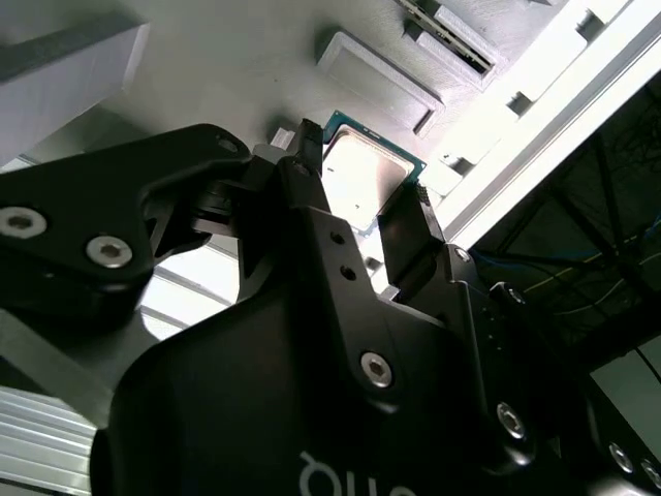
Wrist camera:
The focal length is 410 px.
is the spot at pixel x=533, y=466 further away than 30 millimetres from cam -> Yes
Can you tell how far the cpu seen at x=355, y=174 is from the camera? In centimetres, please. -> Roughly 14.9 centimetres from the viewpoint.
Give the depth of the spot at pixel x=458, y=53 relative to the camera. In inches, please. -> I'd say 6.2 inches.
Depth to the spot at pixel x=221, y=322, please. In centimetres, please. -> Roughly 7.1 centimetres.
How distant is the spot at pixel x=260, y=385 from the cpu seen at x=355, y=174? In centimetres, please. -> Best guess: 10.0 centimetres.
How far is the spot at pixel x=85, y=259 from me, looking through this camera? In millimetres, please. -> Approximately 63 millimetres.
